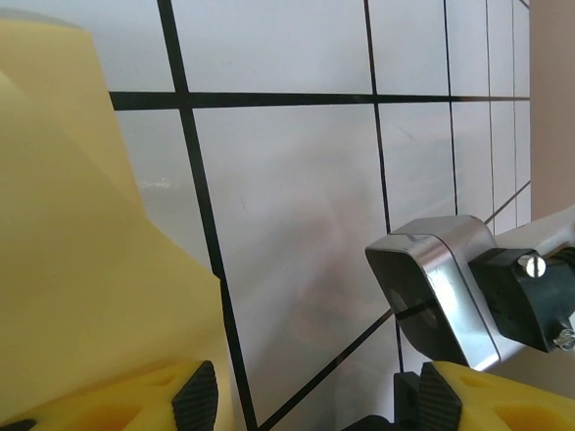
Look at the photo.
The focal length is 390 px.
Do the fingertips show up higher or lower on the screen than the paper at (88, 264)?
lower
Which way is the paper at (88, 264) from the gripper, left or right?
left
